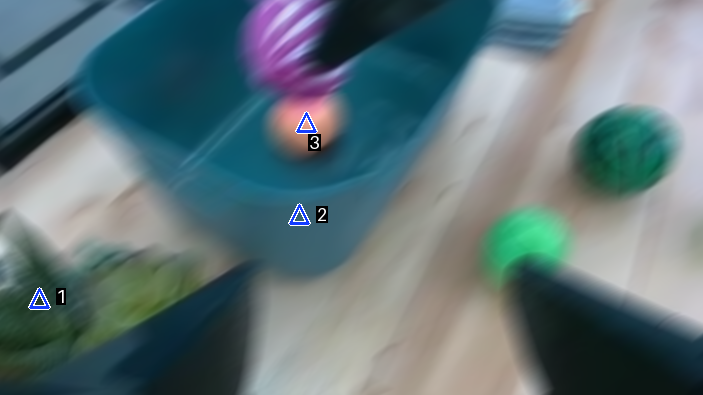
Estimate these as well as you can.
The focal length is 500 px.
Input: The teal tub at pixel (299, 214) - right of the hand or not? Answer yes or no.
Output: No
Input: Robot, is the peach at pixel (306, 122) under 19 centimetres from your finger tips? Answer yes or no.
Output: No
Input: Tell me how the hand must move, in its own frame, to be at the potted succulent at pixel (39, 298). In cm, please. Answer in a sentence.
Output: To bring the fingertips to the potted succulent at pixel (39, 298), the gripper must move 14.0 centimetres to the left, 6.0 centimetres down and 9.1 centimetres forward.
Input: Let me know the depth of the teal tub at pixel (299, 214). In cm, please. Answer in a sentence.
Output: Along the camera's viewing axis, the teal tub at pixel (299, 214) is 24.6 centimetres out.
